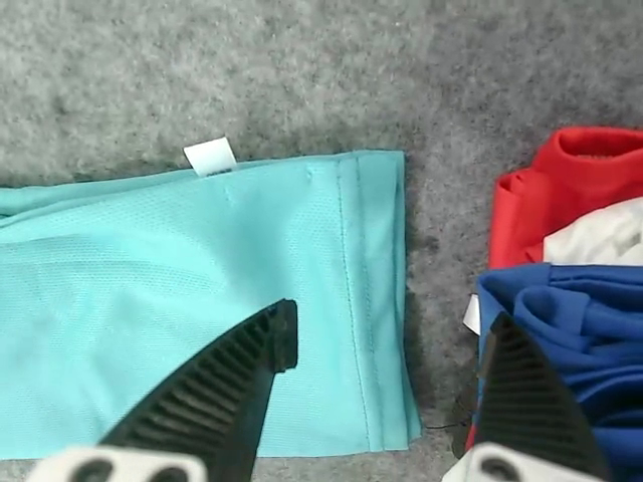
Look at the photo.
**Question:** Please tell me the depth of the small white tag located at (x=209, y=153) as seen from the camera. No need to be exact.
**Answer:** Roughly 16 centimetres.

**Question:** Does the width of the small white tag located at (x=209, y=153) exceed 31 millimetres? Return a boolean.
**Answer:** False

